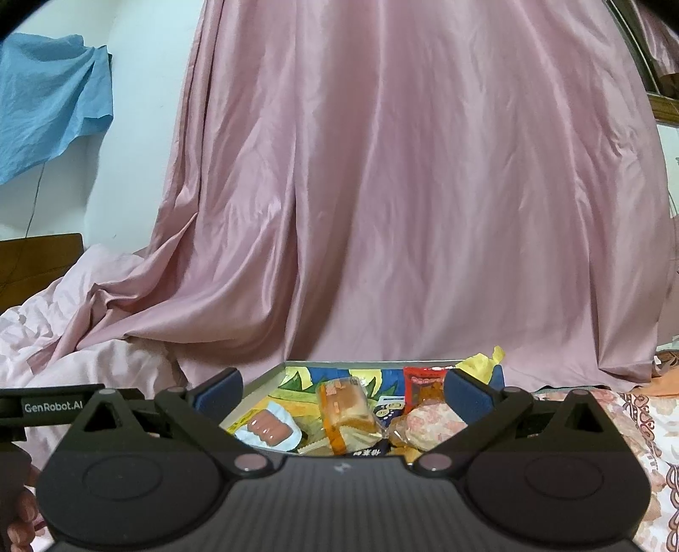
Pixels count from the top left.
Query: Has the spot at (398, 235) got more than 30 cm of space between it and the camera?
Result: yes
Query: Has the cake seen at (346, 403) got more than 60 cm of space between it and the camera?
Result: no
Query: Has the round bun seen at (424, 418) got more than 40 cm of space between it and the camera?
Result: no
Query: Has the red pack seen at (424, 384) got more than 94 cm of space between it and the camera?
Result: no
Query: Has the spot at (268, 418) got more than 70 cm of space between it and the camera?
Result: no
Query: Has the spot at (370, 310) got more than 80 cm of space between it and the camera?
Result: no
